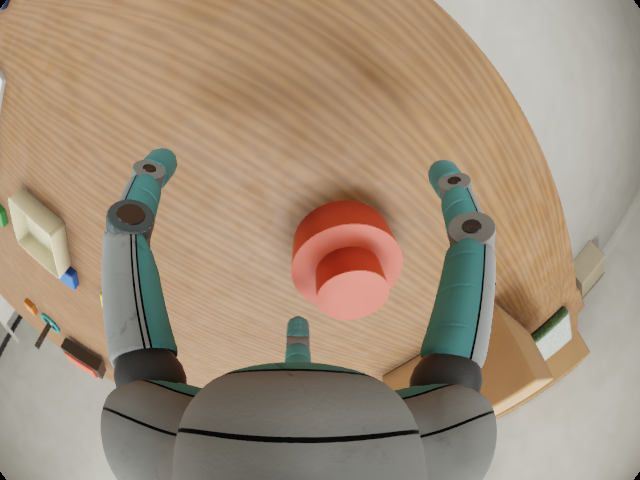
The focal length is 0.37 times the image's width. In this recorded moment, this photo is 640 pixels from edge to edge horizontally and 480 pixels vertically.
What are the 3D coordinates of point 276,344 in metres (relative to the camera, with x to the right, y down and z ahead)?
(-0.082, 0.198, 0.416)

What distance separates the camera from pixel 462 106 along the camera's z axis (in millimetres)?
193

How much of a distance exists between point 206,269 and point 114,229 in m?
0.254

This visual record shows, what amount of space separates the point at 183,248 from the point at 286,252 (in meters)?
0.140

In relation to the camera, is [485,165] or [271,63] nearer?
[271,63]

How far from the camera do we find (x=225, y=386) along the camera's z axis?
0.028 meters

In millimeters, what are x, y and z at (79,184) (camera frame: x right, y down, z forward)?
(-341, -79, 207)

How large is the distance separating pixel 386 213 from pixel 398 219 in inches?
0.73

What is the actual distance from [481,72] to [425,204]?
173mm

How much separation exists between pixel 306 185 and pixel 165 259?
227mm

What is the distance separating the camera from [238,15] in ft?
0.450

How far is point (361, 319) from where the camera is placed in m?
0.380

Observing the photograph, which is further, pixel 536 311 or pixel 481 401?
pixel 536 311

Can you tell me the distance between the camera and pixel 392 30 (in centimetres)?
15.2

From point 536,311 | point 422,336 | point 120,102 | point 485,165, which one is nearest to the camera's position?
point 120,102

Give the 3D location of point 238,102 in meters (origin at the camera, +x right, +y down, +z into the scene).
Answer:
(-0.076, -0.129, 0.188)

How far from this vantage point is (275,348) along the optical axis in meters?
0.425

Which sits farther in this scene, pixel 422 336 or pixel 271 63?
pixel 422 336

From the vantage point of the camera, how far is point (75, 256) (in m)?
0.276

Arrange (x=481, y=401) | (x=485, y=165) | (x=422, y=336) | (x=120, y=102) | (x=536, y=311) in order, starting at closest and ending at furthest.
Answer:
(x=481, y=401) < (x=120, y=102) < (x=485, y=165) < (x=422, y=336) < (x=536, y=311)

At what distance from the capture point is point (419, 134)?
0.214 metres

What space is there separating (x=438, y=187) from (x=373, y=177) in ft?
0.396

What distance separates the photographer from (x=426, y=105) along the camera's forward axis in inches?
7.70
